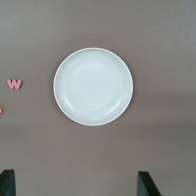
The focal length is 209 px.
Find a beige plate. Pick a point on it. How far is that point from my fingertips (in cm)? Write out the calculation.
Where the fingertips would meet: pixel (78, 175), depth ≈ 16.4 cm
Beige plate: pixel (93, 86), depth ≈ 54.3 cm
Forward = object depth - fingertip depth = 54.3 - 16.4 = 37.9 cm
Right of the fingertips ≈ 1.5 cm
Down from the fingertips ≈ -9.3 cm
Distance = √(forward² + right² + down²) = √(37.9² + 1.5² + (-9.3)²) = 39.1 cm
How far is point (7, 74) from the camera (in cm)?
54.3
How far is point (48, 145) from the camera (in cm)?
58.9
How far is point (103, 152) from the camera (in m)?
0.591
